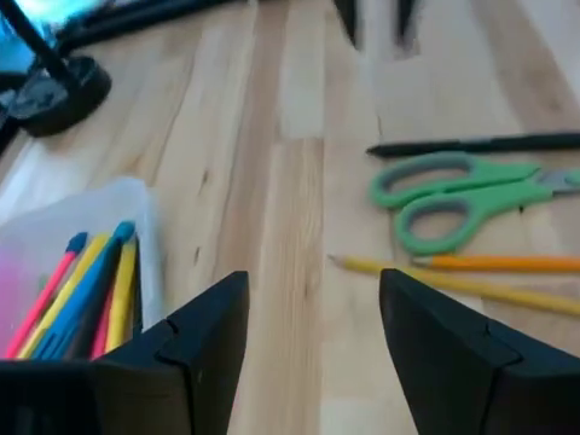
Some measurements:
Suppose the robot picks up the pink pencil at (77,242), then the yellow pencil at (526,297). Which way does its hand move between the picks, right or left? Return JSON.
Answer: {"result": "right"}
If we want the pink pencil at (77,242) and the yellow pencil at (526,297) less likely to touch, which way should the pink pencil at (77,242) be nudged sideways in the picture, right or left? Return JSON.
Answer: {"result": "left"}
